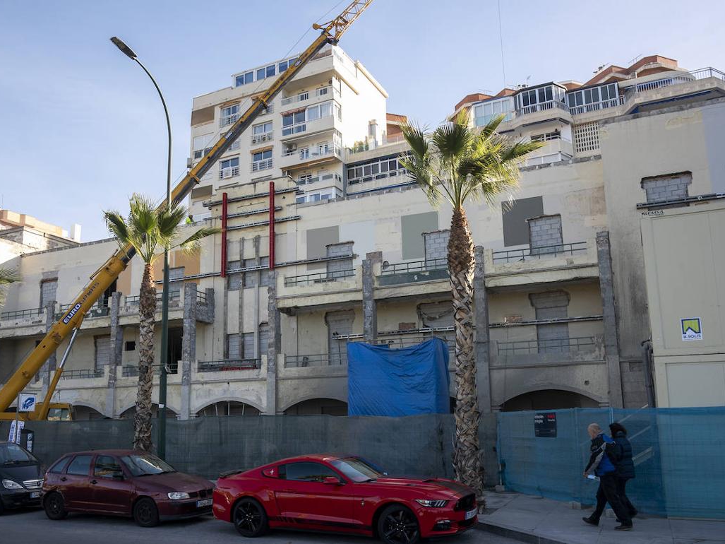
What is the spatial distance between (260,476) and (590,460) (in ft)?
18.8

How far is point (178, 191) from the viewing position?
1195 inches

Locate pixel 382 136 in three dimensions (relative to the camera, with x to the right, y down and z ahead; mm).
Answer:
(1846, -12327, 62326)

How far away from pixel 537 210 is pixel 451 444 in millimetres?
15547

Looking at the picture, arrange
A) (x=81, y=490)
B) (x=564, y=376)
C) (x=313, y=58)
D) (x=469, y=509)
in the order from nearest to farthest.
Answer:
(x=469, y=509) < (x=81, y=490) < (x=564, y=376) < (x=313, y=58)

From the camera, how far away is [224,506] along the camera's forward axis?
12.2 metres

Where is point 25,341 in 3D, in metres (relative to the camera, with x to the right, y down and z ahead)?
(-19.85, 4.09, 39.92)

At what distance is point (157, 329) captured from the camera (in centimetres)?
3751

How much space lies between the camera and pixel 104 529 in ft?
41.8

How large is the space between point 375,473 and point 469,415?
3.17m

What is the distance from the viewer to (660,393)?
1481 cm

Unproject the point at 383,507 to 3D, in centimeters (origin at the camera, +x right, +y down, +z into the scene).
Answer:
(34, 375, 1094)

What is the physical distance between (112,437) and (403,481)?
1235 cm

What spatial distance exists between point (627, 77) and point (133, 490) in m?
62.2

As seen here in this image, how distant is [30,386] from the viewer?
36076 millimetres

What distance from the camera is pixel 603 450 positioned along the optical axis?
11.7m

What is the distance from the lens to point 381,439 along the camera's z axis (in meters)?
17.4

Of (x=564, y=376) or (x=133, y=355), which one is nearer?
(x=564, y=376)

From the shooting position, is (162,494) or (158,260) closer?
(162,494)

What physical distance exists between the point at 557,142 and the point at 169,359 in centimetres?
3126

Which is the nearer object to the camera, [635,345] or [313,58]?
[635,345]

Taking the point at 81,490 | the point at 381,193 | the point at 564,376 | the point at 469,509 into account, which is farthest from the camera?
the point at 381,193

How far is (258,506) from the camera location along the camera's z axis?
1194 cm
